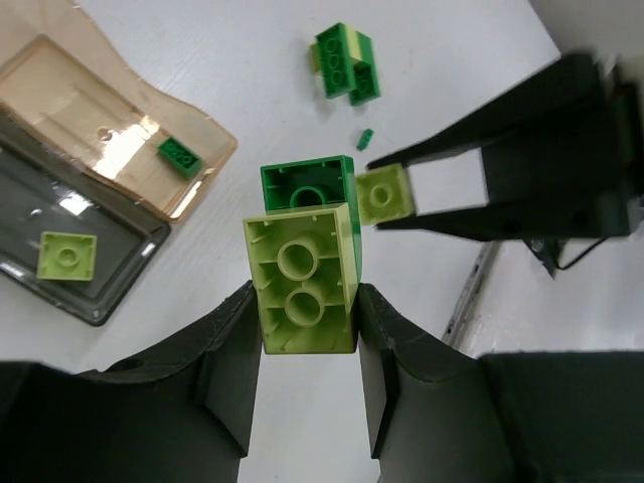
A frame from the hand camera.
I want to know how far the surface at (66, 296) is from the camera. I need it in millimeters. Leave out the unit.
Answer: 285
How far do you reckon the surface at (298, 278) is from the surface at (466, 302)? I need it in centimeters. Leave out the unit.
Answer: 43.5
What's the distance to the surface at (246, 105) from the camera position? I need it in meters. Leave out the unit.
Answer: 0.369
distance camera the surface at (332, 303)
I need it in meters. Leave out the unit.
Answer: 0.127
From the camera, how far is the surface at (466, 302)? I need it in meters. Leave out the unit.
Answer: 0.512
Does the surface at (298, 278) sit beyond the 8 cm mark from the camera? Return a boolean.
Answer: True
